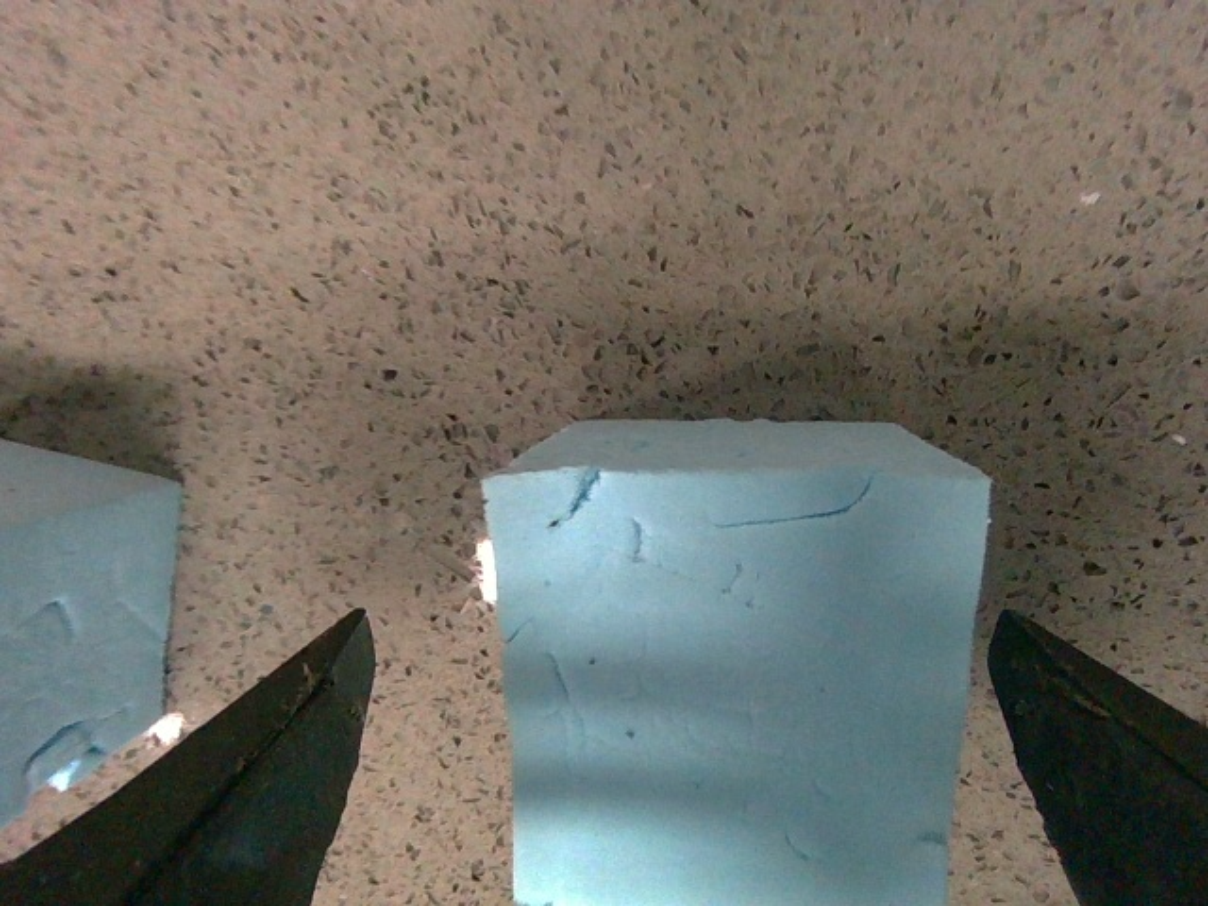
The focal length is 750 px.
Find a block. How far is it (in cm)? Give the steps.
Pixel: (740, 599)
Edges: (504, 663), (969, 663)
Span in pixels = 969 - 504 = 465 px
True span: about 5.2 cm
Depth = focal length * true span / span in pixels = 750 * 5.2 / 465 = 8.4 cm
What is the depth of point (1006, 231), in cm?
12.8
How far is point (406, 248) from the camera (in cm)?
14.6
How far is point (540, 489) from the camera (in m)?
0.086
